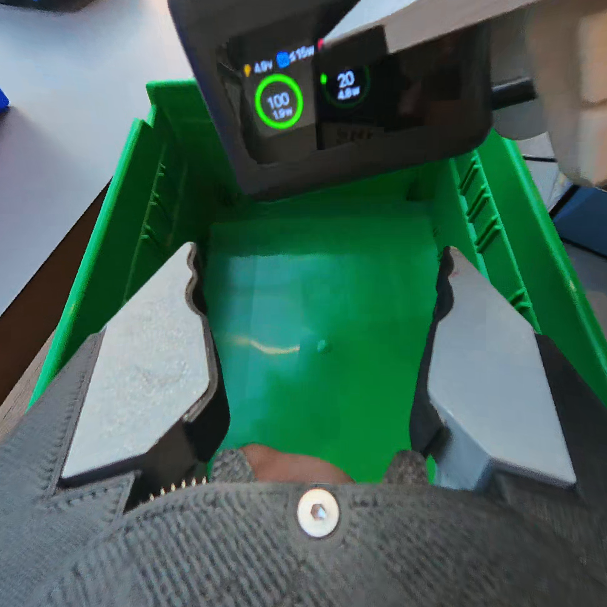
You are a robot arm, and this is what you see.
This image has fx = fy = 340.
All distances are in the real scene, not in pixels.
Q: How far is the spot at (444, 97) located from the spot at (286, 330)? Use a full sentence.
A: Measured in 3D, the distance from the spot at (444, 97) to the spot at (286, 330) is 18.4 cm.
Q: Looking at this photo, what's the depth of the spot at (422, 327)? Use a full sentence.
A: The z-distance from the camera to the spot at (422, 327) is 23.8 cm.
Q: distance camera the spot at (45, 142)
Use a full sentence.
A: In this image, the depth of the spot at (45, 142) is roughly 23.0 cm.
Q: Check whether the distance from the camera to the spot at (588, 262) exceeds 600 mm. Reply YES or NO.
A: NO
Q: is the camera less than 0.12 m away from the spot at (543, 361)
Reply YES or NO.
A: YES
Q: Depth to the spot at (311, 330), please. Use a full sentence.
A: The estimated depth of the spot at (311, 330) from the camera is 24.1 cm.
